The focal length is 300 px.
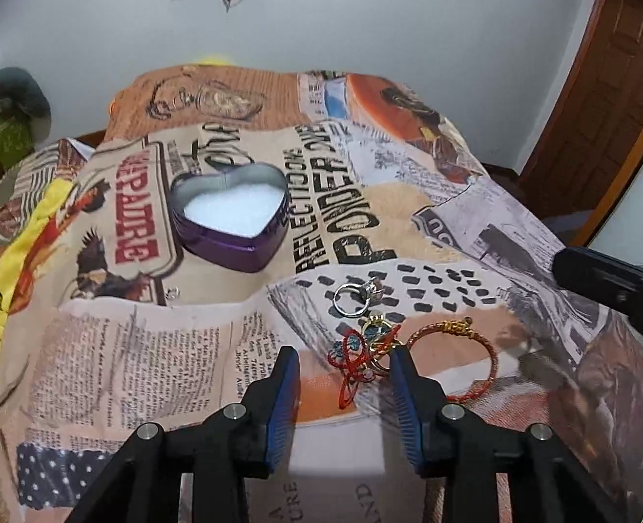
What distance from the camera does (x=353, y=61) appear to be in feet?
3.950

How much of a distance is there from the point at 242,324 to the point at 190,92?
0.510 meters

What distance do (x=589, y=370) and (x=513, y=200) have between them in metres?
0.272

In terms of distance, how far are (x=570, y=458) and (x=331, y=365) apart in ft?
0.378

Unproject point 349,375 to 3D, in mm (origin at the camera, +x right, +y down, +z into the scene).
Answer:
(13, 55, 139)

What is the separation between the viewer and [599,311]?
8.53 inches

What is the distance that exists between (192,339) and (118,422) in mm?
72

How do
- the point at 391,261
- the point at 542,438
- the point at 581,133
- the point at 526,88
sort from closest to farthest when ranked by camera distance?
the point at 542,438, the point at 391,261, the point at 581,133, the point at 526,88

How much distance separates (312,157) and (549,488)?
0.347 meters

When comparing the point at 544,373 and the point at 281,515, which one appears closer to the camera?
the point at 281,515

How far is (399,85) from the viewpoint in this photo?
0.707 metres

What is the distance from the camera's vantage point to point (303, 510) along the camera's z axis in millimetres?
81

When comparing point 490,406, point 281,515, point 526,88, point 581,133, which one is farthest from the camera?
point 526,88

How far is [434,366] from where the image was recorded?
14.2 cm

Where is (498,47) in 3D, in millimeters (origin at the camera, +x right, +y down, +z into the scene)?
(962, -1252, 1163)

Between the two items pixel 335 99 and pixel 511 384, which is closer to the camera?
pixel 511 384

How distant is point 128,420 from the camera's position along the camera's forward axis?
0.122 m

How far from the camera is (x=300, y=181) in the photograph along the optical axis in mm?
304

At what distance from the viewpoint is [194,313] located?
7.33 inches

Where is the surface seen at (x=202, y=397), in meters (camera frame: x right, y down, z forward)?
(-0.061, 0.066, 0.131)

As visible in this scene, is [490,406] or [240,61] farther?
[240,61]

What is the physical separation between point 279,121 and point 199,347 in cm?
42.0

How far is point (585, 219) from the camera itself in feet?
3.672
